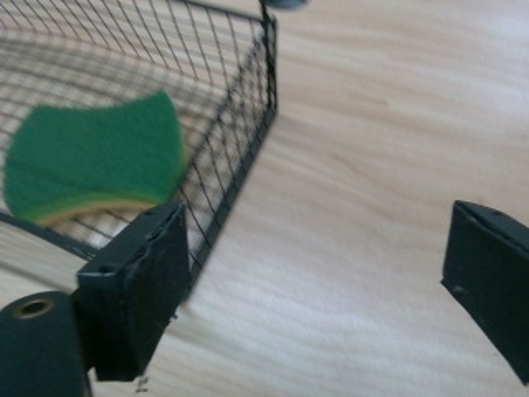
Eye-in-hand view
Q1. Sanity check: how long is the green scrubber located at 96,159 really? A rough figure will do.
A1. About 10 cm.

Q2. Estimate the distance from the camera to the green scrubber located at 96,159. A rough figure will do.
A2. About 21 cm.

